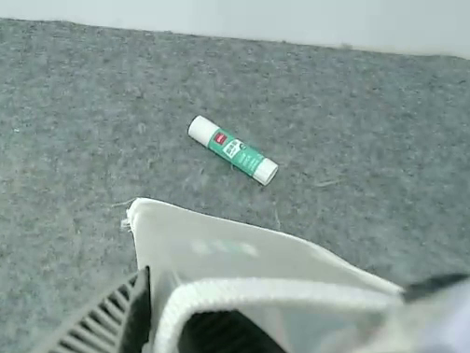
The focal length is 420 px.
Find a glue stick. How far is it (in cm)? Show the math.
Pixel: (231, 150)
Edges: (191, 122), (273, 177)
Apparent span = √((273 - 191)² + (177 - 122)²) = 99 px
Physical span ≈ 8.0 cm
Distance = focal length · physical span / apparent span = 420 · 8.0 / 99 = 33.9 cm
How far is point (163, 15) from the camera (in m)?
0.423
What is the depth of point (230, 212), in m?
0.311
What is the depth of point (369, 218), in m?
0.313
